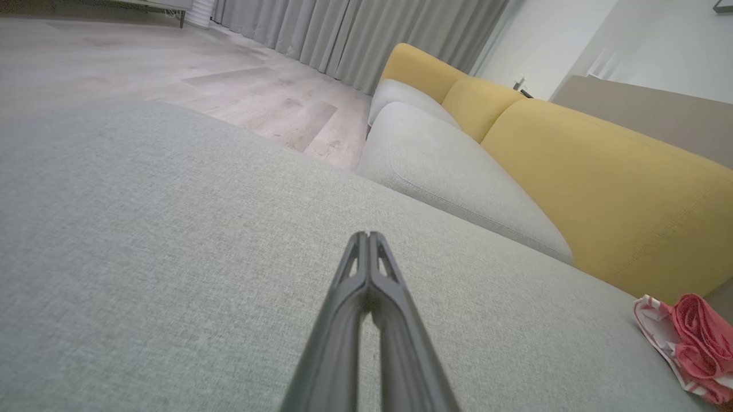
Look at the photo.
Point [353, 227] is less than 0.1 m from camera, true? No.
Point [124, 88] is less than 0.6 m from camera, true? No.
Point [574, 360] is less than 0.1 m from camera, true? No.
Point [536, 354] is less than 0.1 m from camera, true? No.
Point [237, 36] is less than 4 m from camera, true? Yes.
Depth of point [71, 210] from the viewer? 0.17 m.
